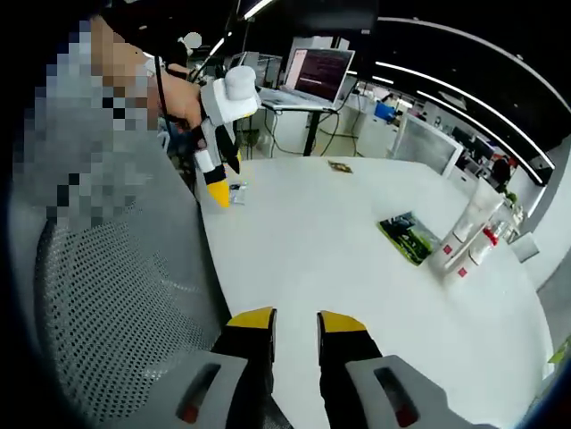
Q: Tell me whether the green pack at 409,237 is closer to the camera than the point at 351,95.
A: Yes.
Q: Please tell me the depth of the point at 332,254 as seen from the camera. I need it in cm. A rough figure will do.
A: About 26 cm.
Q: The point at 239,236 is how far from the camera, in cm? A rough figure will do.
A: About 25 cm.
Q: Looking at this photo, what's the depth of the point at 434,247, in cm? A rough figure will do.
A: About 32 cm.
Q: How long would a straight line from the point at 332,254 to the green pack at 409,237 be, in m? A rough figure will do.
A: About 0.18 m.
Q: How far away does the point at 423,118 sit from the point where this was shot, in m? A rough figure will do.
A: About 4.06 m.
